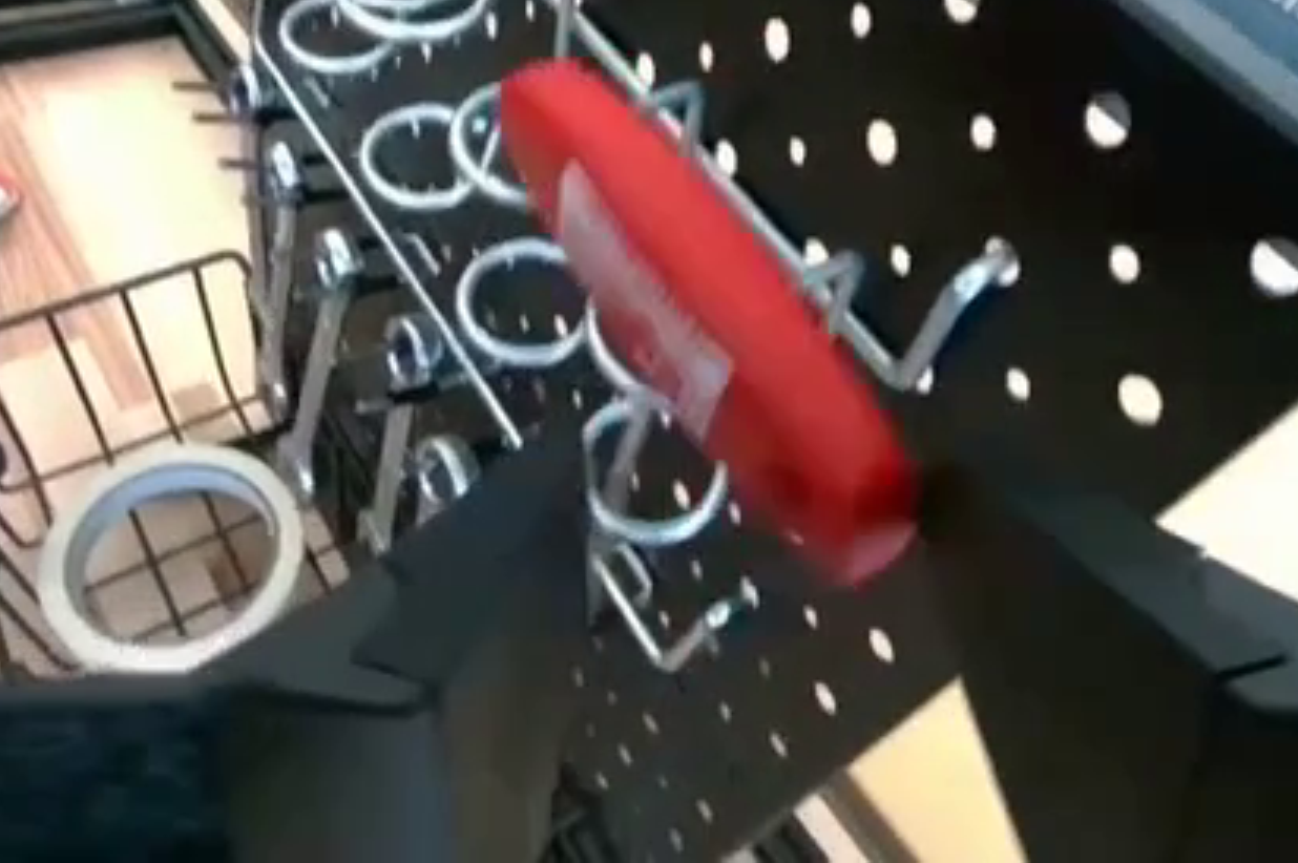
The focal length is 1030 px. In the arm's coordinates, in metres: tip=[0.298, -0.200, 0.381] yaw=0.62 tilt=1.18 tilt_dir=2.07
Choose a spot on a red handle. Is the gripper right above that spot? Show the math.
Red handle: at (710, 322)
Where the gripper would land: (765, 475)
Offset right in the image ≈ -0.009 m
Offset up in the image ≈ 0.011 m
Image right, in the arm's axes = (cos(yaw), sin(yaw)) = (cos(0.62), sin(0.62)) = (0.814, 0.581)
Image up, in the arm's axes = (-sin(yaw), cos(yaw)) = (-0.581, 0.814)
Move = offset right · image right + offset up · image up = -0.009 · (0.814, 0.581) + 0.011 · (-0.581, 0.814) = (-0.014, 0.004) m
Goal = tip + move = (0.298, -0.200) + (-0.014, 0.004) = (0.284, -0.196) m
Distance to move = √((-0.014)² + 0.004²) = 0.015 m
Lined up (within 0.02 m)? 0.015 < 0.02, so yes
